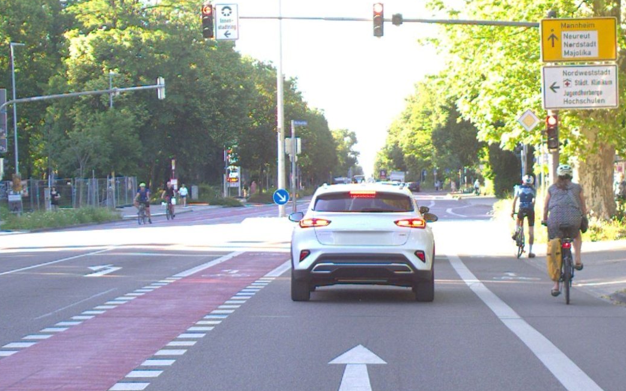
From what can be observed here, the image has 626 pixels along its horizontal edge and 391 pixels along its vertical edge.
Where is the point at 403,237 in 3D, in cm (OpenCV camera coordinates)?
(110, 51, 2507)

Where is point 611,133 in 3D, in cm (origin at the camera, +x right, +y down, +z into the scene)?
(763, -157, 5261)

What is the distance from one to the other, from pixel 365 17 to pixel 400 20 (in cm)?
87

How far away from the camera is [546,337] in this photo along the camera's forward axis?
19.1 meters

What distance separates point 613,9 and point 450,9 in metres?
4.46

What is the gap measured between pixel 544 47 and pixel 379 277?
27.1 meters

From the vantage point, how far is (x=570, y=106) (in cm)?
4919

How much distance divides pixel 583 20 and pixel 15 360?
33.7m

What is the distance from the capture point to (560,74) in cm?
4873

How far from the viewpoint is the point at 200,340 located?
62.1 ft

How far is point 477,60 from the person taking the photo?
52643 mm

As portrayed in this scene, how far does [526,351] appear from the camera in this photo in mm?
17808

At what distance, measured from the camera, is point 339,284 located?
25648mm

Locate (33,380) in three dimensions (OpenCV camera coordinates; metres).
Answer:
(-2.09, 1.38, 15.40)

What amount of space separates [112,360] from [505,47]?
35.7 metres

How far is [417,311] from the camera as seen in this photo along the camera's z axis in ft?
77.7

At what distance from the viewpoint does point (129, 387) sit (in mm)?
14790

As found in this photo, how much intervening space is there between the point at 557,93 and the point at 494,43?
3933 millimetres
